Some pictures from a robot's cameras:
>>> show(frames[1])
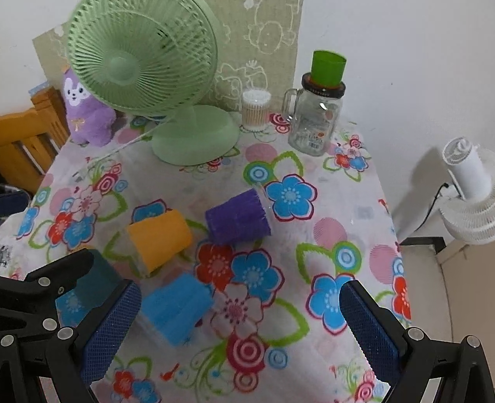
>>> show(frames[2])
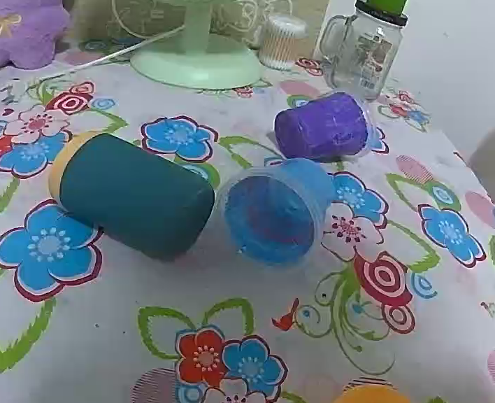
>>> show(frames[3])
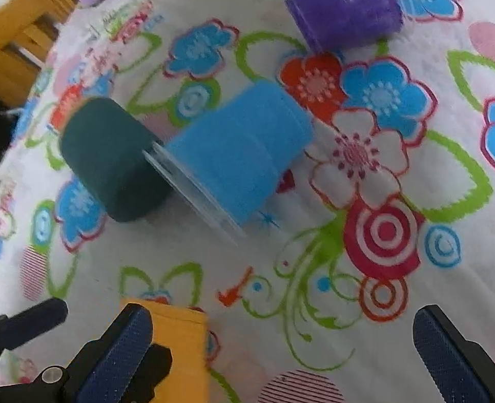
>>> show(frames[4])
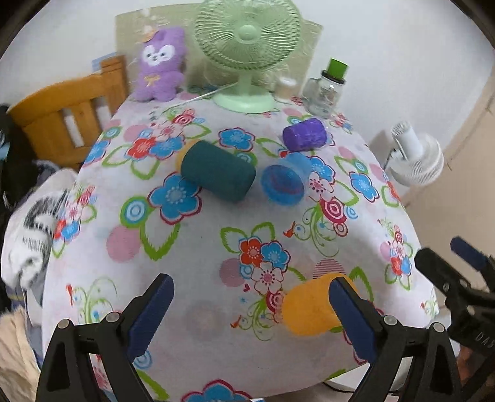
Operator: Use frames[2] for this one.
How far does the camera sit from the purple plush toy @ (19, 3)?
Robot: Approx. 46.0 centimetres.
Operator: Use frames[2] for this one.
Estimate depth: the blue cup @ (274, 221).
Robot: Approx. 34.8 centimetres.
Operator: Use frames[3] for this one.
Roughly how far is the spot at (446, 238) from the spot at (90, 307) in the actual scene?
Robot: Approx. 27.5 centimetres.
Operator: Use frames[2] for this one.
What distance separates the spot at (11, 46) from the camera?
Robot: Approx. 48.5 centimetres.
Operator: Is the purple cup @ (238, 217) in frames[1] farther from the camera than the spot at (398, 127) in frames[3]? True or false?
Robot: True.
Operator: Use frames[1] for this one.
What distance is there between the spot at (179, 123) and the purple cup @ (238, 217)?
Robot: Approx. 24.3 centimetres.
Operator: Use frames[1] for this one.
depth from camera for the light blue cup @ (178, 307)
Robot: Approx. 22.5 centimetres.
